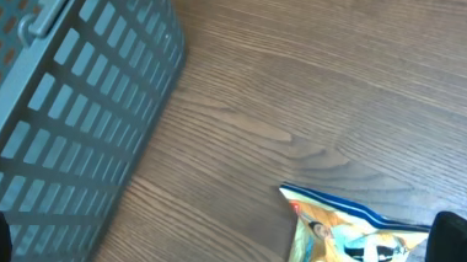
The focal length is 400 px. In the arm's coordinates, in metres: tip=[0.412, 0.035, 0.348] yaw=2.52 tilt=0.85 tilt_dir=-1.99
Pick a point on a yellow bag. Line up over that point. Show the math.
Yellow bag: pixel (353, 246)
Where the gripper would land: (285, 246)
Gap right in the image ≈ 0.061 m
Gap up in the image ≈ -0.001 m
Image right, in the arm's axes = (cos(yaw), sin(yaw)) = (cos(2.52), sin(2.52)) = (-0.813, 0.582)
Image up, in the arm's axes = (-sin(yaw), cos(yaw)) = (-0.582, -0.813)
Move = gap right * image right + gap up * image up = 0.061 * (-0.813, 0.582) + (-0.001) * (-0.582, -0.813) = (-0.049, 0.036) m
Goal = tip + move = (0.412, 0.035) + (-0.049, 0.036) = (0.363, 0.071) m
Length of the move = sqrt((-0.049)^2 + 0.036^2) = 0.061 m
Lined up before the move (within 0.02 m)? 0.061 >= 0.02, so no
